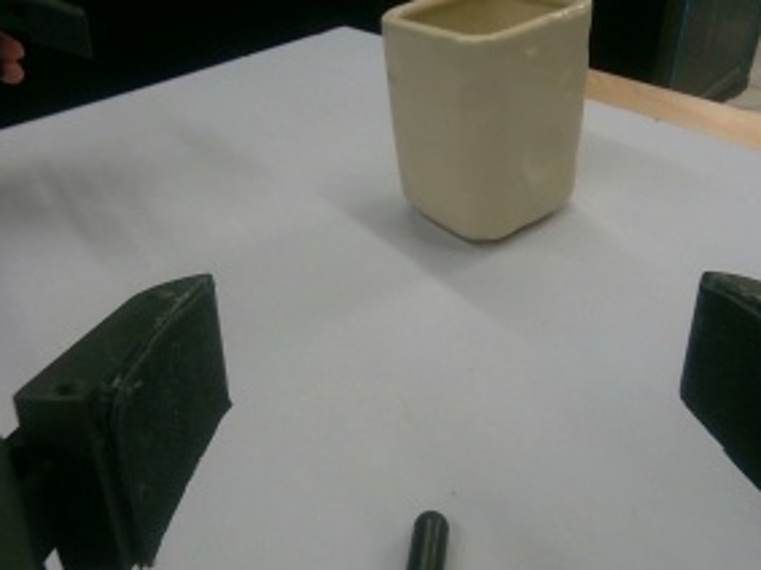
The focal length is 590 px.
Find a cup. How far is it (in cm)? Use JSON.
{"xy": [488, 57], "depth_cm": 24.7}
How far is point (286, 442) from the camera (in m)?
0.229
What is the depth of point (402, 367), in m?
0.255
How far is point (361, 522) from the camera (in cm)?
19.9
